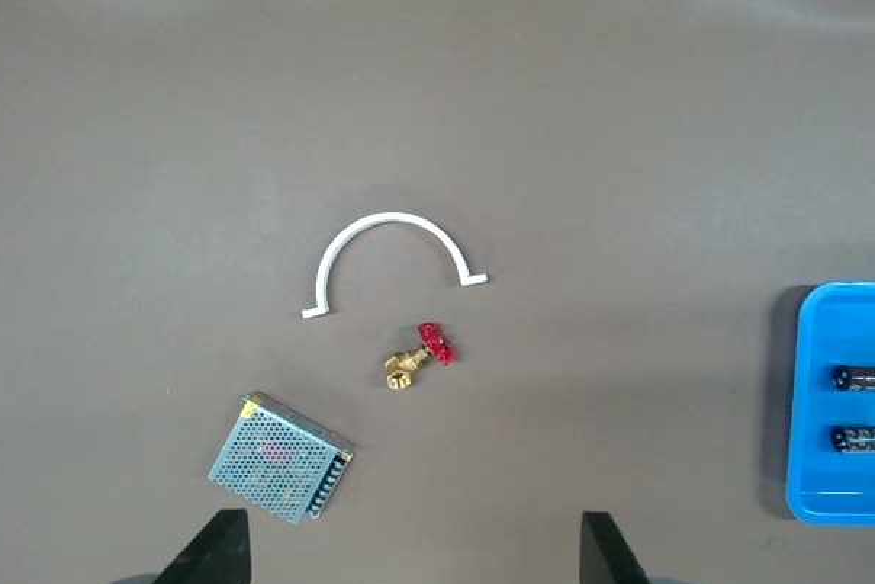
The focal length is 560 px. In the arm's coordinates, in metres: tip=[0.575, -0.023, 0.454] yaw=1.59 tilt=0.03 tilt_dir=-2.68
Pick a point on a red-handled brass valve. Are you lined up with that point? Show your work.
Red-handled brass valve: pixel (402, 366)
Spot straight below the gripper: (445, 363)
Offset right in the picture ≈ -0.046 m
Offset up in the picture ≈ -0.004 m
Picture right, in the arm's axes = (cos(yaw), sin(yaw)) = (cos(1.59), sin(1.59)) = (-0.019, 1.000)
Picture up, in the arm's axes = (-sin(yaw), cos(yaw)) = (-1.000, -0.019)
Move = offset right × picture right + offset up × picture up = -0.046 × (-0.019, 1.000) + (-0.004) × (-1.000, -0.019) = (0.005, -0.046) m
Target = tip + move = (0.575, -0.023) + (0.005, -0.046) = (0.580, -0.069) m
Length of the move = √(0.005² + (-0.046)²) = 0.046 m
Lined up (within 0.02 m)? 0.046 ≥ 0.02, so no
